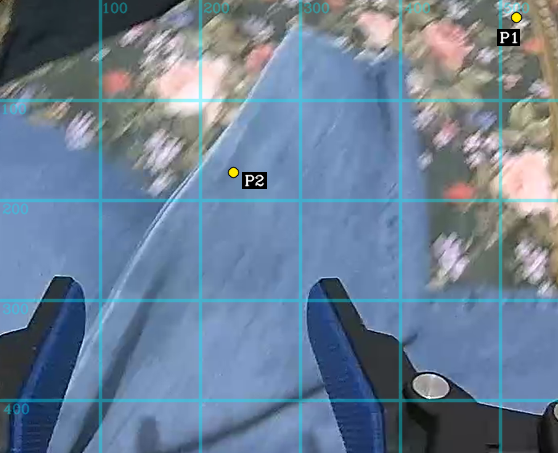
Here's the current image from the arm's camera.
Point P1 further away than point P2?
Yep.
